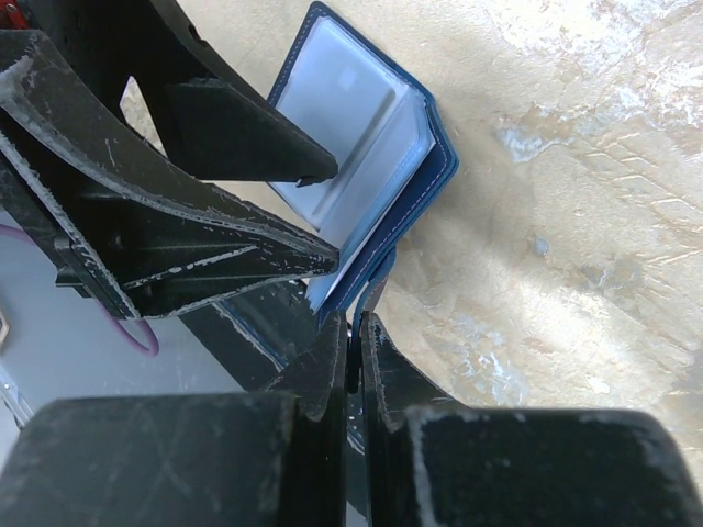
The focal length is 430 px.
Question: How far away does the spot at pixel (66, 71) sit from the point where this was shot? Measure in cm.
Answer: By my estimate, the spot at pixel (66, 71) is 9.9 cm from the camera.

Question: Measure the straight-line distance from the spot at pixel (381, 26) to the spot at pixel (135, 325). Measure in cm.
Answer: Straight-line distance, the spot at pixel (381, 26) to the spot at pixel (135, 325): 33.6 cm.

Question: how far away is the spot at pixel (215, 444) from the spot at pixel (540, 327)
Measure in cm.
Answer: The vector from the spot at pixel (540, 327) to the spot at pixel (215, 444) has a length of 20.0 cm.

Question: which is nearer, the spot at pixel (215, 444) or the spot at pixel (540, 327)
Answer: Comparing the spot at pixel (215, 444) with the spot at pixel (540, 327), the nearer to the camera is the spot at pixel (215, 444).

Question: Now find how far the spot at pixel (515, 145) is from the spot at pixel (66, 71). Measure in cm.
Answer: The spot at pixel (66, 71) and the spot at pixel (515, 145) sit about 16.6 cm from each other.

